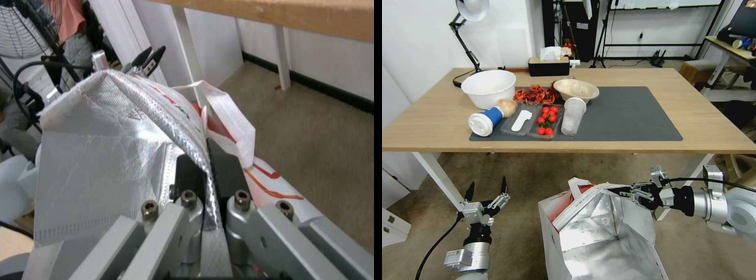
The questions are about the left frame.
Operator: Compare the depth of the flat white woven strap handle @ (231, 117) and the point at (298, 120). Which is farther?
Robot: I think the point at (298, 120).
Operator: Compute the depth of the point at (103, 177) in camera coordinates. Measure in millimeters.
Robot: Looks like 176 millimeters.
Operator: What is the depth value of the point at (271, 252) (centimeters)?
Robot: Depth: 7.4 centimeters.
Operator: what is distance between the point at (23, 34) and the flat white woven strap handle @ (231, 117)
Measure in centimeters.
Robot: approx 130.8 centimeters
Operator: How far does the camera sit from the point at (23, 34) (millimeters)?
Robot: 1042 millimeters from the camera.
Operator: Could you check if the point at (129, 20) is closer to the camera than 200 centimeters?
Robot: Yes
